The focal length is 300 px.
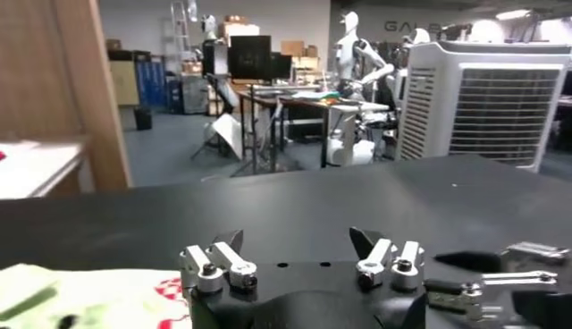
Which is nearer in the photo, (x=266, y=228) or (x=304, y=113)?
(x=266, y=228)

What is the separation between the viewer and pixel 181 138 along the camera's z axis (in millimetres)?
4279

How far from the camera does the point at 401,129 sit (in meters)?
1.663

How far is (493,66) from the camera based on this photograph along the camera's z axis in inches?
48.40

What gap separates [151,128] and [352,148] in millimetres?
4017

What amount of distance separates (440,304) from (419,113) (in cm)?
140.1

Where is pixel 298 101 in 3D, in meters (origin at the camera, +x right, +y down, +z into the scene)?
(0.087, -0.454, 2.078)

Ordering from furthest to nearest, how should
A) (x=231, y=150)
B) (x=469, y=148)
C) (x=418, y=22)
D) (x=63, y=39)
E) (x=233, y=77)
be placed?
(x=418, y=22) → (x=231, y=150) → (x=233, y=77) → (x=469, y=148) → (x=63, y=39)

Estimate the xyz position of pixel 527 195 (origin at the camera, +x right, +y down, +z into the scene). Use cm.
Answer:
(50.5, 6.2, 60.8)

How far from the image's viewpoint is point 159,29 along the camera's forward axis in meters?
6.850

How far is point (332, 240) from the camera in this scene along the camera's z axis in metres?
0.446

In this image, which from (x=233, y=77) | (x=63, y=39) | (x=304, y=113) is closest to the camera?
(x=63, y=39)

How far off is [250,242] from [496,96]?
4.409 ft

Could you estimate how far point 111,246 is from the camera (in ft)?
1.389

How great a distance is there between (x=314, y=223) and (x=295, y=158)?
2.902m

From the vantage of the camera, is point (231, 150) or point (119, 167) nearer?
point (119, 167)

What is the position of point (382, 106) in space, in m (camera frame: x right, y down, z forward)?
(0.596, -0.367, 1.828)

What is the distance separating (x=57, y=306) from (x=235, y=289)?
0.225m

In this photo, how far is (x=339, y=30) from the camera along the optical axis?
22.722 feet

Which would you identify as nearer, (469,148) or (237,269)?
(237,269)

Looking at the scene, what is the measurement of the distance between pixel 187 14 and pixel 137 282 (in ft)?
25.133

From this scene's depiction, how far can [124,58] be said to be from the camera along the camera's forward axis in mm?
6985

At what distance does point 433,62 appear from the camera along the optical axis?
4.384 feet
